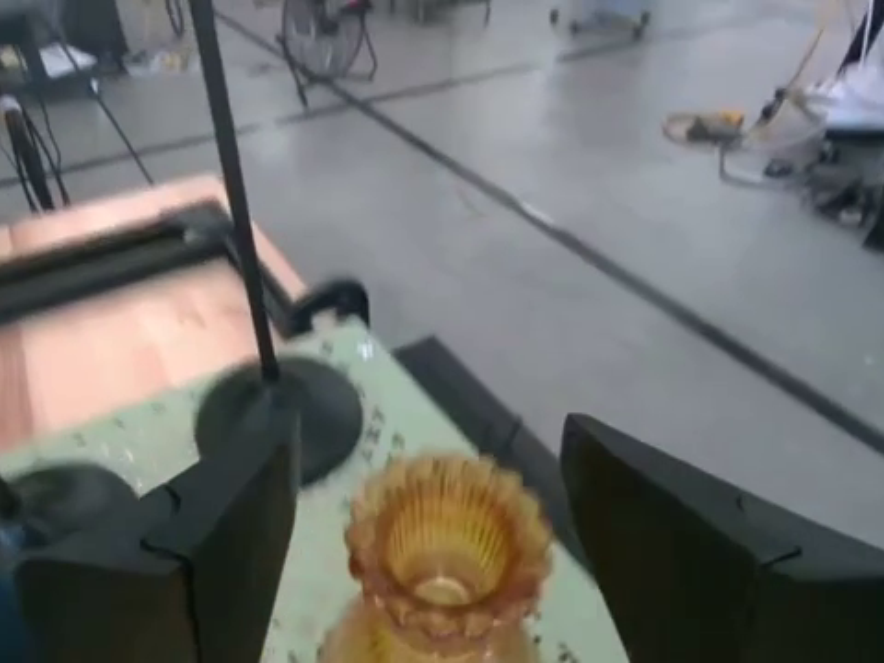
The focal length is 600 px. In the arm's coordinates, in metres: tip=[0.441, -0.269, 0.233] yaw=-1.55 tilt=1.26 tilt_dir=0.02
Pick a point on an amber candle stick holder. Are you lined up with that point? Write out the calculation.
Amber candle stick holder: at (444, 535)
Spot straight below the gripper: (430, 493)
Error right in the picture: about 0.003 m
Error up in the picture: about -0.008 m
Picture right, in the arm's axes = (cos(yaw), sin(yaw)) = (cos(-1.55), sin(-1.55)) = (0.021, -1.000)
Picture up, in the arm's axes = (-sin(yaw), cos(yaw)) = (1.000, 0.021)
Move = error right * picture right + error up * picture up = 0.003 * (0.021, -1.000) + (-0.008) * (1.000, 0.021) = (-0.008, -0.003) m
Goal = tip + move = (0.441, -0.269) + (-0.008, -0.003) = (0.433, -0.272) m
Length of the move = sqrt((-0.008)^2 + (-0.003)^2) = 0.009 m
Lined up (within 0.02 m)? 0.009 < 0.02, so yes
